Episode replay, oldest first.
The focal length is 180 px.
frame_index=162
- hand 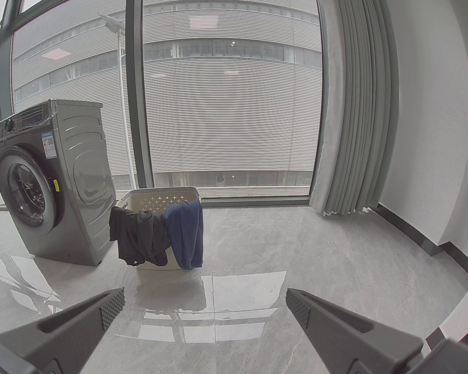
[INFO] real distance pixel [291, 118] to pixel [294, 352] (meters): 1.480
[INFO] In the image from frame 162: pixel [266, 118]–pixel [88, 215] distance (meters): 1.364
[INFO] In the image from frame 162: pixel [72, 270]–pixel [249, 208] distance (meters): 1.316
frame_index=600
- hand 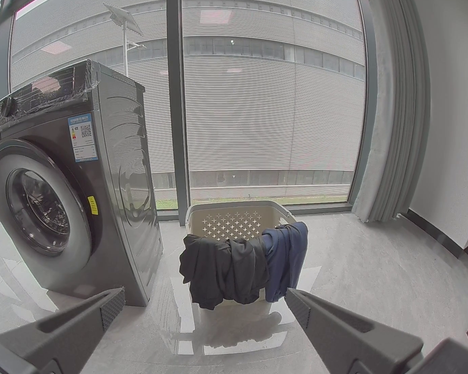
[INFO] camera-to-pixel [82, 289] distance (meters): 0.467
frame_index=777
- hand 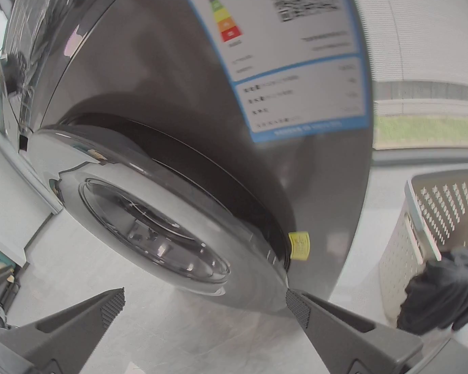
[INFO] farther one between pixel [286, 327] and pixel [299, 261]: pixel [286, 327]
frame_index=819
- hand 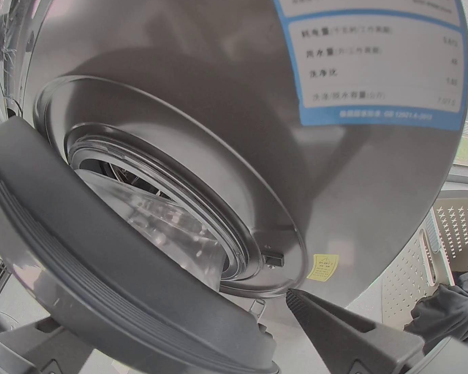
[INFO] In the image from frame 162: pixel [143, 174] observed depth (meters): 1.183
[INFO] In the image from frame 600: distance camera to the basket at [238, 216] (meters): 0.747
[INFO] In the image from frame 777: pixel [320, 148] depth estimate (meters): 0.098
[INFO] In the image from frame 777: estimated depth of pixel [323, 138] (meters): 0.094
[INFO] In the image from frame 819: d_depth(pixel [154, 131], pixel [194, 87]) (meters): 0.031
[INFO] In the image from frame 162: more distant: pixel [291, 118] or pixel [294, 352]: pixel [291, 118]
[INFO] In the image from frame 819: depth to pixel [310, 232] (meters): 0.103
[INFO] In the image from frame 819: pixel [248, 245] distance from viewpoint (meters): 0.159
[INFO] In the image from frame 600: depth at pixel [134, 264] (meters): 0.488
